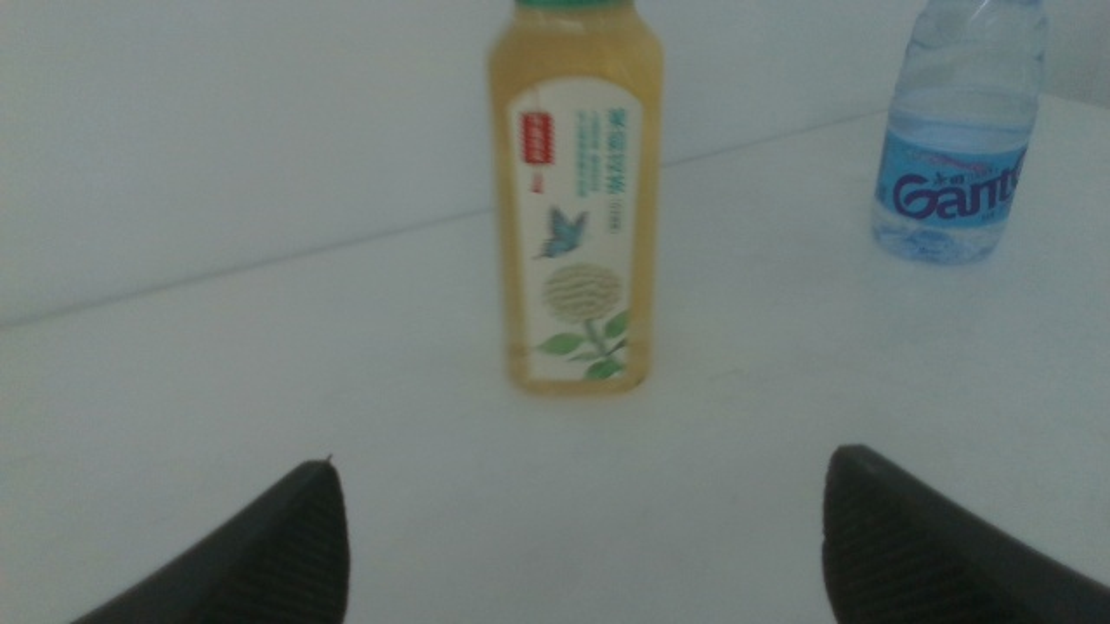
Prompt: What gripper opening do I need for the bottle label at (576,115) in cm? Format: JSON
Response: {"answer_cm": 4.1}

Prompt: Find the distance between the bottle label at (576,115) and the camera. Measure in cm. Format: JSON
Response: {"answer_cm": 25.3}

